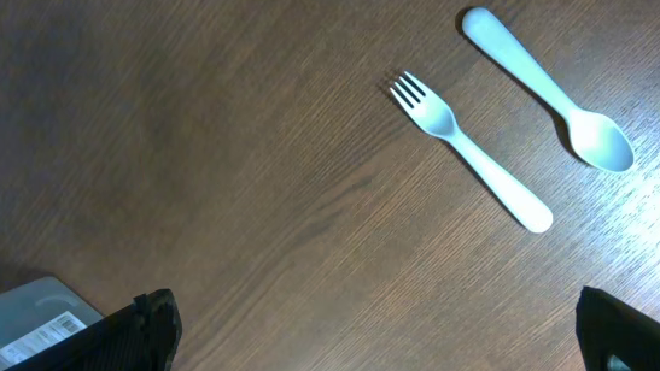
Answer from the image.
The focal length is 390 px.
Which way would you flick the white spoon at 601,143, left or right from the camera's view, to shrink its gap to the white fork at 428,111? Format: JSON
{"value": "left"}

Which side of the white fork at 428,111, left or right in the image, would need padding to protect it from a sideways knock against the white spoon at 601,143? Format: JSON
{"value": "right"}

